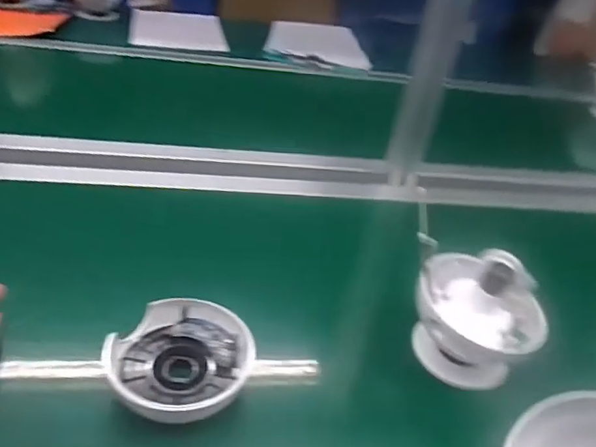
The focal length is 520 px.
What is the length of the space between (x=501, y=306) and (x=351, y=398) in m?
0.580

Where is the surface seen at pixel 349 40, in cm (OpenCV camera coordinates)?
(13.4, -47.6, 134.4)

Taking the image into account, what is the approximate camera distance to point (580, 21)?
177.5 cm

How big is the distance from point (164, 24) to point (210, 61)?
0.575 ft

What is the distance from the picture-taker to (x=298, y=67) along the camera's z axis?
3.928ft

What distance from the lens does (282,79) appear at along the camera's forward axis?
123.9 cm

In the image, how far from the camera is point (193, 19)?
4.338 feet

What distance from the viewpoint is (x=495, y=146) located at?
1.310 meters

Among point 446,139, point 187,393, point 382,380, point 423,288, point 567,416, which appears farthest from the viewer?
point 446,139

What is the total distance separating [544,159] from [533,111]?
0.411ft

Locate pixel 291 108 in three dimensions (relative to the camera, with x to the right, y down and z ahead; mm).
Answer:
(-15, -280, 1263)

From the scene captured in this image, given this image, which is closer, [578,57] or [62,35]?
[62,35]

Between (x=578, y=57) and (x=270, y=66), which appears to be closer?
(x=270, y=66)

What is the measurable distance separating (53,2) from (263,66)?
1.863ft

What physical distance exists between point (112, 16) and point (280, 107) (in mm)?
452

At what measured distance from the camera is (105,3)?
3.979 ft

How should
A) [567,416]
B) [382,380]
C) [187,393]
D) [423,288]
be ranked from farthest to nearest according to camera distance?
[382,380] > [423,288] > [187,393] > [567,416]

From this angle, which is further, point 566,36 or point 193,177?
point 566,36

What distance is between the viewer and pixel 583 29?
1772mm

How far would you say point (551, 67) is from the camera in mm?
1862

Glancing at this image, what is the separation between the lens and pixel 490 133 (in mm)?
1306

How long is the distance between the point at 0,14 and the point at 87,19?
0.182 metres

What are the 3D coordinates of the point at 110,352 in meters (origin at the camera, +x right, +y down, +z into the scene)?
(-0.151, 0.104, 0.417)
